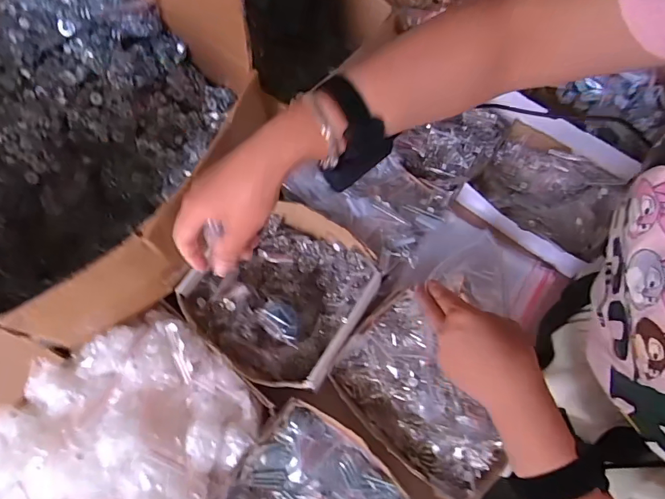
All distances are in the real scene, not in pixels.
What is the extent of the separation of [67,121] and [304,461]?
501 millimetres

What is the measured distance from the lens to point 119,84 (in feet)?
1.777

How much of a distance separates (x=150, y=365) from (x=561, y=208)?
1.953 ft

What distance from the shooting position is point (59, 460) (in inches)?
17.09

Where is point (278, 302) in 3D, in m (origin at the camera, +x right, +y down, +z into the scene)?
(-0.072, 0.072, 0.583)

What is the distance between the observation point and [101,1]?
488 millimetres

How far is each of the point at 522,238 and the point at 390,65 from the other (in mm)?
396

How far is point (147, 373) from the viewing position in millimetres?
486

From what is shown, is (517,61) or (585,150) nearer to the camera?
(517,61)

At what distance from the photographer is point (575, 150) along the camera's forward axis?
26.10 inches

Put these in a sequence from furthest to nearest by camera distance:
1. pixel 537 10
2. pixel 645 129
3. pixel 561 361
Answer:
pixel 645 129 → pixel 561 361 → pixel 537 10

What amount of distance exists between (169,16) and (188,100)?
10.4cm

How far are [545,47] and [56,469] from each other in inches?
22.82

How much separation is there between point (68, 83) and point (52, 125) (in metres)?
0.053

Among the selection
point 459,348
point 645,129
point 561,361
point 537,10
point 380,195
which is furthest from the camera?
point 645,129

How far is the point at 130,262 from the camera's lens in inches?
17.15

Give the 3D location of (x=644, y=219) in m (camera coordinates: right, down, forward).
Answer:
(0.190, -0.019, 0.264)

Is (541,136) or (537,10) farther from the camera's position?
(541,136)

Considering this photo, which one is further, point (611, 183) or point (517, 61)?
point (611, 183)

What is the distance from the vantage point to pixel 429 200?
0.631 metres

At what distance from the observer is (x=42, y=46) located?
508mm

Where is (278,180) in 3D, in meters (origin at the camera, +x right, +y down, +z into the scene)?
(-0.044, -0.057, 0.355)

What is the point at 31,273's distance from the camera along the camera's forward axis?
0.520 meters
